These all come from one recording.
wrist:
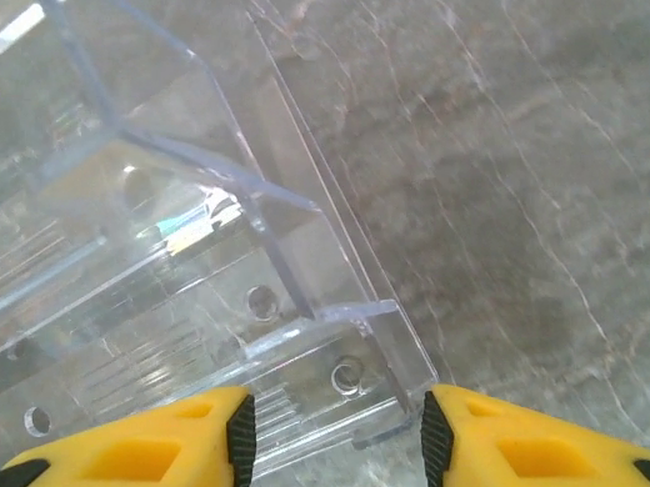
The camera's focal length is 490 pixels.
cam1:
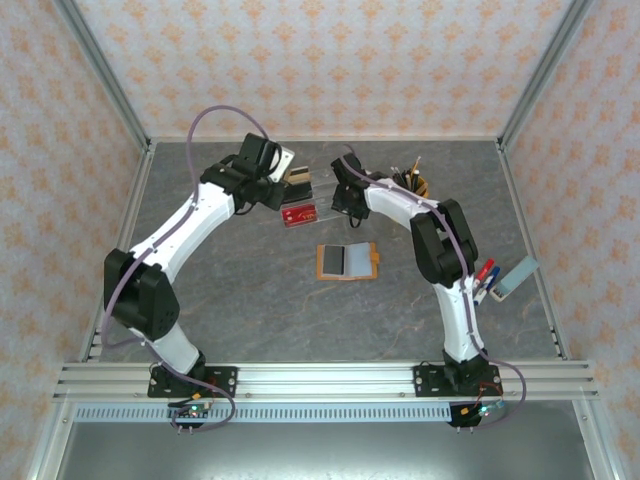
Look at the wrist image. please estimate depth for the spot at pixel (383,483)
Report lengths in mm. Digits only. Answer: 117
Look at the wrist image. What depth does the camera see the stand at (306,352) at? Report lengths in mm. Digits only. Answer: 119
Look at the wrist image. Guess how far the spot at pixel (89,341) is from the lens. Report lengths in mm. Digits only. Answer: 135
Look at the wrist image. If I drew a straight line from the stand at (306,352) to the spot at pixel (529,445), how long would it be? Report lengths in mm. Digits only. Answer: 60
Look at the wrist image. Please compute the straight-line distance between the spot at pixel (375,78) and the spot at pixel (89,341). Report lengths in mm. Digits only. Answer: 103
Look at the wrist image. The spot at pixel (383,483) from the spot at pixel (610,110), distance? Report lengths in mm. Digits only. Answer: 98
